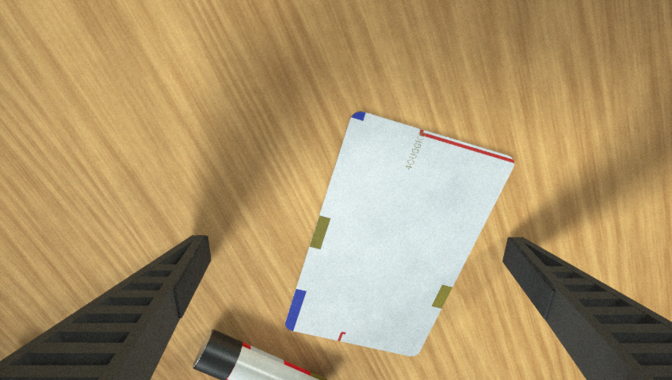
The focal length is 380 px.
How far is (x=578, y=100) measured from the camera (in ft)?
0.370

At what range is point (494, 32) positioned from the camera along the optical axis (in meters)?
0.105

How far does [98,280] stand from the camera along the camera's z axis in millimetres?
134

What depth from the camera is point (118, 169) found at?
0.118 meters

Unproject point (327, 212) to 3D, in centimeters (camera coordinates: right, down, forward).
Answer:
(-0.3, 0.7, 12.4)

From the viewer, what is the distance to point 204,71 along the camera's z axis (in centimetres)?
10.7

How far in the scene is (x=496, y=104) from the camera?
113mm

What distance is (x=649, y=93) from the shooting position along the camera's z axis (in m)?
0.112

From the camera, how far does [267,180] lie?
12.0 cm
